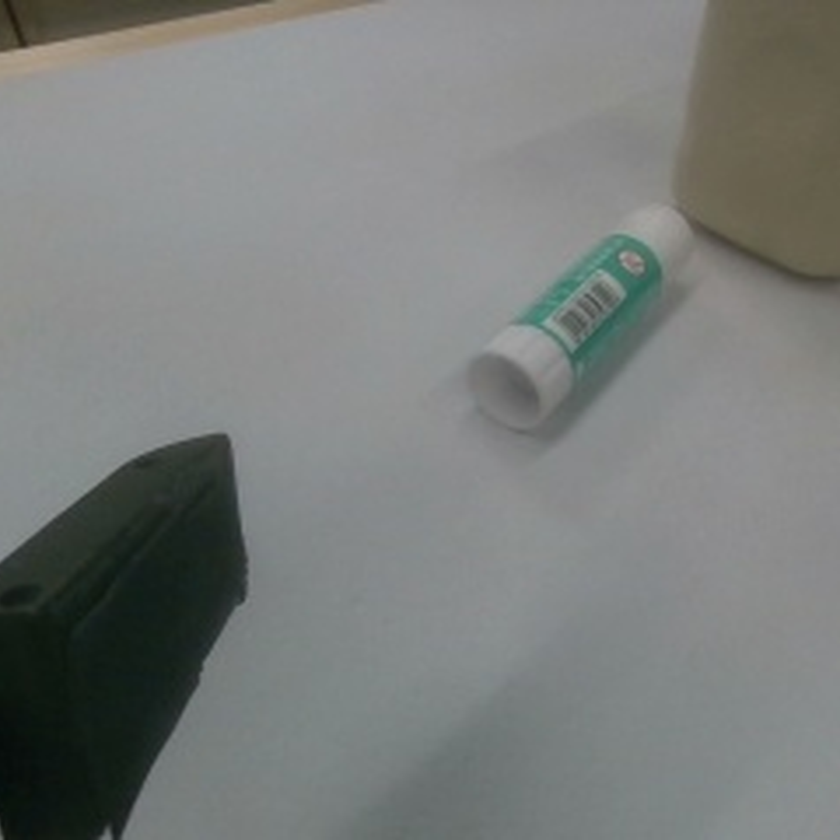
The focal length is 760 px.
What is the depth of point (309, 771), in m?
0.14
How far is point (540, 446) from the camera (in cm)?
20.4
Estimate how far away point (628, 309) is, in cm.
22.1
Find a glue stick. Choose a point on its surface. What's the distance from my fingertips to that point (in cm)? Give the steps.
Where the fingertips would meet: at (563, 463), depth ≈ 11.2 cm
Glue stick: at (526, 372), depth ≈ 19.2 cm
Forward = object depth - fingertip depth = 19.2 - 11.2 = 8.0 cm
Right of the fingertips ≈ -0.2 cm
Down from the fingertips ≈ -1.8 cm
Total distance = √(forward² + right² + down²) = √(8.0² + (-0.2)² + (-1.8)²) = 8.2 cm
